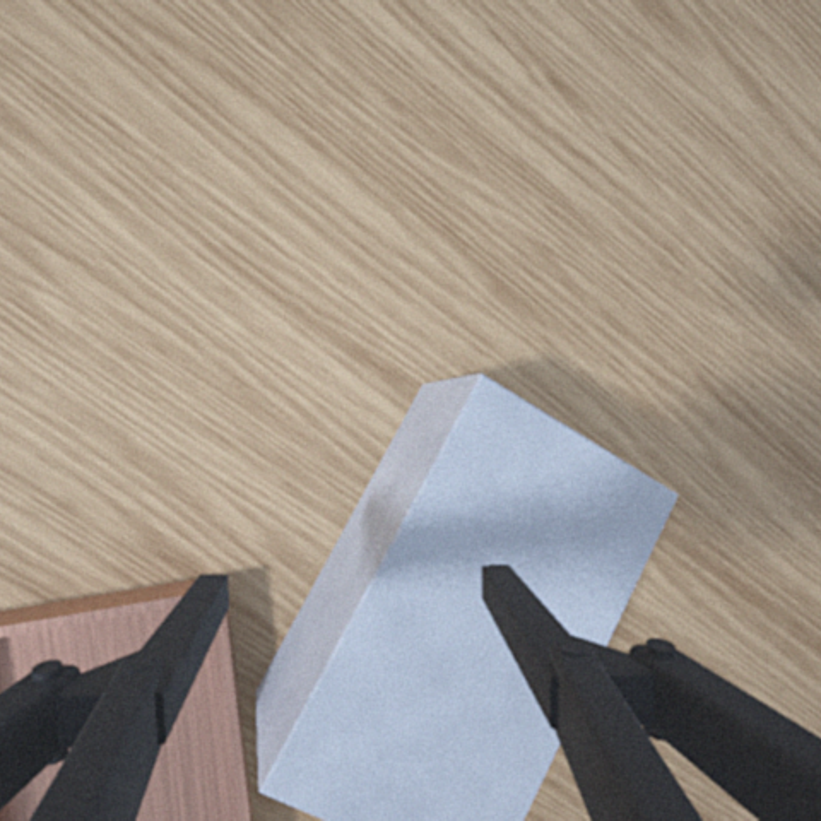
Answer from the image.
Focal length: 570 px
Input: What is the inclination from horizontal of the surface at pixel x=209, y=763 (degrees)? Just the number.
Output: 0
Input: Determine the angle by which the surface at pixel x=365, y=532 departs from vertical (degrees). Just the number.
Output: 0
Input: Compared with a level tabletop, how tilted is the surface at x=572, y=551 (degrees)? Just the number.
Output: 0
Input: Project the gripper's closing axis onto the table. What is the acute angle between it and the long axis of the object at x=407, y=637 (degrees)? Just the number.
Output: 59
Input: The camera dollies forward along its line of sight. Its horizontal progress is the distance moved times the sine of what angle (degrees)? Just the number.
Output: 16
